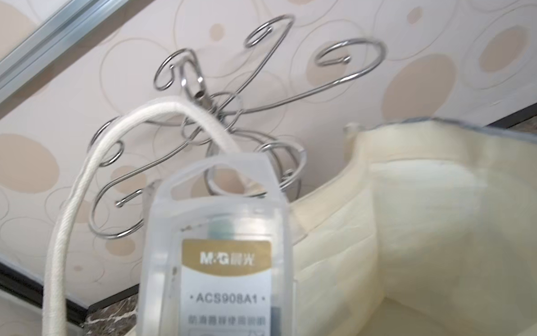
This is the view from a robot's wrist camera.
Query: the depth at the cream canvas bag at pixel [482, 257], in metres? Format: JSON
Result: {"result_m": 0.242}
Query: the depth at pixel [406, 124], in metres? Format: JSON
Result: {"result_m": 0.193}
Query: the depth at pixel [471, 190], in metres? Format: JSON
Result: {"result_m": 0.208}
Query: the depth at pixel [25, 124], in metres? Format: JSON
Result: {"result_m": 0.361}
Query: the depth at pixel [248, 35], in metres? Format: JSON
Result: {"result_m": 0.388}
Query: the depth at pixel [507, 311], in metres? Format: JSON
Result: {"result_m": 0.253}
